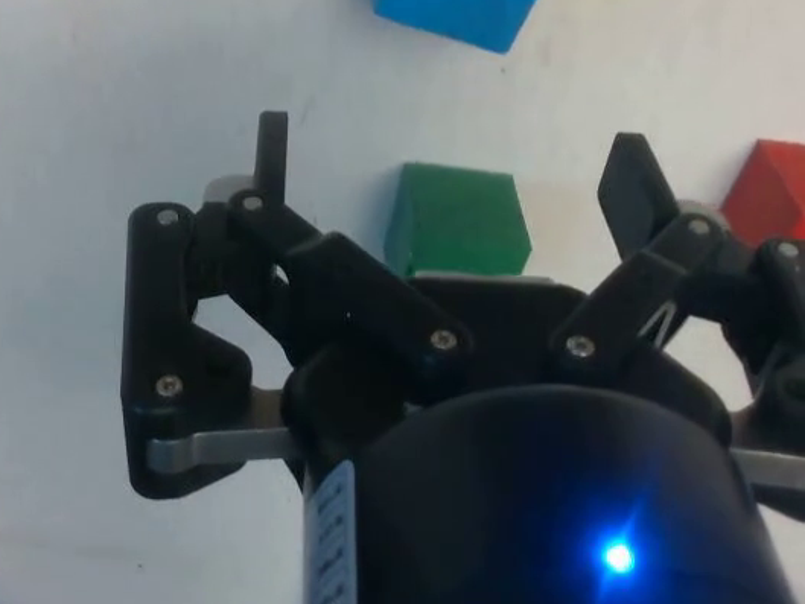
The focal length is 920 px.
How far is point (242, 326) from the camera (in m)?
0.476
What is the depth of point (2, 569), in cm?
64.1
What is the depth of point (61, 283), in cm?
45.3
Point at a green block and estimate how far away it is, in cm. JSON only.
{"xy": [457, 219], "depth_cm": 38.1}
